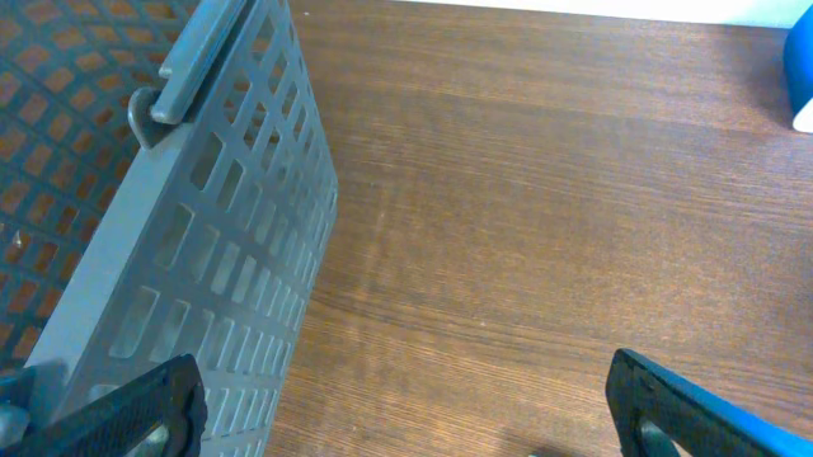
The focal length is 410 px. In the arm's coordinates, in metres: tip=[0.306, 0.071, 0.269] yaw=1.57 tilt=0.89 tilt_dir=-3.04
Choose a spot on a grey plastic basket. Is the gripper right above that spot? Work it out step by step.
Grey plastic basket: at (191, 281)
Spot straight below the gripper: (447, 407)
Error right in the picture ≈ -0.107 m
Error up in the picture ≈ 0.048 m
Picture right, in the arm's axes = (cos(yaw), sin(yaw)) = (cos(1.57), sin(1.57)) = (0.001, 1.000)
Picture up, in the arm's axes = (-sin(yaw), cos(yaw)) = (-1.000, 0.001)
Move = error right · picture right + error up · picture up = -0.107 · (0.001, 1.000) + 0.048 · (-1.000, 0.001) = (-0.048, -0.107) m
New position = tip + move = (0.306, 0.071) + (-0.048, -0.107) = (0.258, -0.036) m
Distance to move = √((-0.048)² + (-0.107)²) = 0.117 m
Lined up (within 0.02 m)? 0.117 ≥ 0.02, so no
